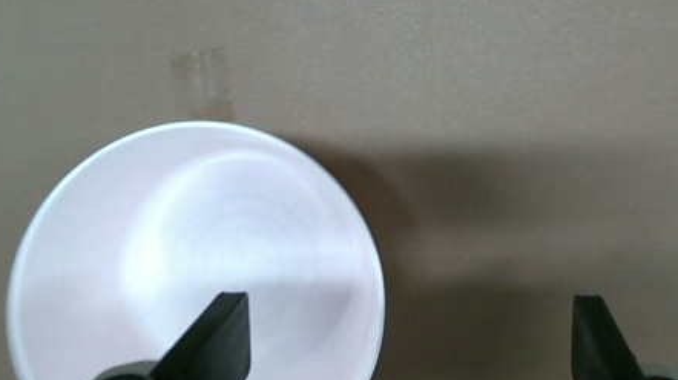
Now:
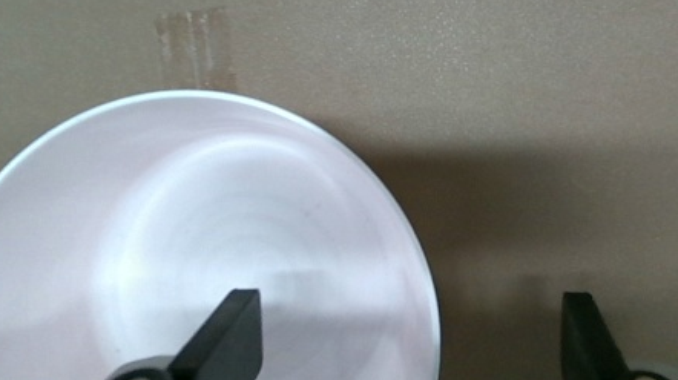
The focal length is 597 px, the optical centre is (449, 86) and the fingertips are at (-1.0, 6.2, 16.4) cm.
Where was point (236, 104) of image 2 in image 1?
[229, 130]
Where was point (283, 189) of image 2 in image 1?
[270, 192]
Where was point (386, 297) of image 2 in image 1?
[350, 277]
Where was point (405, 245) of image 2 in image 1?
[365, 238]
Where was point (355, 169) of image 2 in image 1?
[325, 179]
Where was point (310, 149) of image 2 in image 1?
[291, 162]
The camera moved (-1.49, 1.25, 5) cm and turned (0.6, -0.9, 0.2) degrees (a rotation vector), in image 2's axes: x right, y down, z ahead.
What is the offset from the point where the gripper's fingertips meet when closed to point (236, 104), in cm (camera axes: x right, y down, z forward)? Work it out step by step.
In image 1: (229, 130)
Lens distortion: small
With the camera's turn undone = (229, 130) rotated by (-0.6, 0.9, -0.2) degrees = (240, 137)
Parallax in y = 137 - 104 = 33 px
Pixels from centre = 137 - 86 = 51 px
Depth = (focal length × move down - pixels from centre × move ahead) / parallax = (597 × 1.25 - 51 × 5) / 33 = (746.25 - 255) / 33 = 491.25 / 33 = 14.9 cm
Right of the camera = (x - centre x) × depth / focal length = (236 - 449) × 14.9 / 597 = -5.3 cm
Down from the camera = (y - centre y) × depth / focal length = (104 - 86) × 14.9 / 597 = 0.4 cm
Offset = (right, down, depth) - fingertips = (-5.3, 0.4, 14.9) - (-1.0, 6.2, 16.4) = (-4.3, -5.8, -1.5) cm
Is that point where the fingertips would close? no
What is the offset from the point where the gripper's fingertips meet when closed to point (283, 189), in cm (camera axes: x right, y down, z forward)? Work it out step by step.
In image 1: (270, 192)
Lens distortion: small
With the camera's turn undone = (270, 192) rotated by (-0.6, 0.9, -0.2) degrees = (280, 199)
Parallax in y = 199 - 189 = 10 px
Pixels from centre = 199 - 86 = 113 px
Depth = (focal length × move down - pixels from centre × move ahead) / parallax = (597 × 1.25 - 113 × 5) / 10 = (746.25 - 565) / 10 = 181.25 / 10 = 18.1 cm
Right of the camera = (x - centre x) × depth / focal length = (283 - 449) × 18.1 / 597 = -5.0 cm
Down from the camera = (y - centre y) × depth / focal length = (189 - 86) × 18.1 / 597 = 3.1 cm
Offset = (right, down, depth) - fingertips = (-5.0, 3.1, 18.1) - (-1.0, 6.2, 16.4) = (-4.0, -3.1, 1.7) cm
Is that point where the fingertips would close? no
